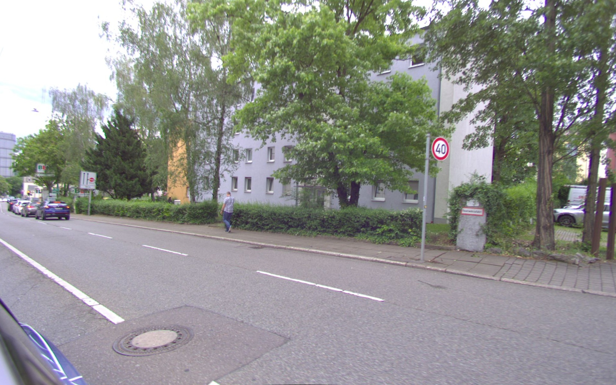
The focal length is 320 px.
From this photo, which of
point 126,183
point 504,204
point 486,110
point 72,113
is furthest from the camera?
point 72,113

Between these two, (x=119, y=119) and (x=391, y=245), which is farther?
(x=119, y=119)

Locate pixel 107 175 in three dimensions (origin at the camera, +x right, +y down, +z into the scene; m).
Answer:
(-19.13, -1.57, 31.33)

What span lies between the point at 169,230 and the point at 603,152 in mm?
17528

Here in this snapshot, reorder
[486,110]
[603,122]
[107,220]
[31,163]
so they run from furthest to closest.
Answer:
[31,163] → [107,220] → [486,110] → [603,122]

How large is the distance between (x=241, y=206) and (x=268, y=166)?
1310 centimetres

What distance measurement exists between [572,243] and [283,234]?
10139 mm

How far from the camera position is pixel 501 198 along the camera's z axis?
8.77 m

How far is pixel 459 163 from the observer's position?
19385 millimetres

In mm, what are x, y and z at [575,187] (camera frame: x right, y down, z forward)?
(28086, -394, 32991)

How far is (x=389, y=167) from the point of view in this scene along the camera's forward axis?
11451mm

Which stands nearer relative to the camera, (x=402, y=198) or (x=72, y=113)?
(x=402, y=198)

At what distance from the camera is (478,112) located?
11346 mm

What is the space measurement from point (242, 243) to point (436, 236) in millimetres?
6932

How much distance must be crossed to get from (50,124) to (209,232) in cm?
4584

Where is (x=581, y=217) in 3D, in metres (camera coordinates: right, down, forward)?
(8.96, 0.82, 10.31)

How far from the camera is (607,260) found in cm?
789

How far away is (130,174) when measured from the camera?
31.4 meters

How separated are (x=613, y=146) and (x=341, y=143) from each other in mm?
7719

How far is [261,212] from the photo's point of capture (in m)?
14.5

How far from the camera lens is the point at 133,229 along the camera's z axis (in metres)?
16.9

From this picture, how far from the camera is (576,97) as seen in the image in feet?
25.6

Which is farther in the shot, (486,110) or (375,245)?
(486,110)
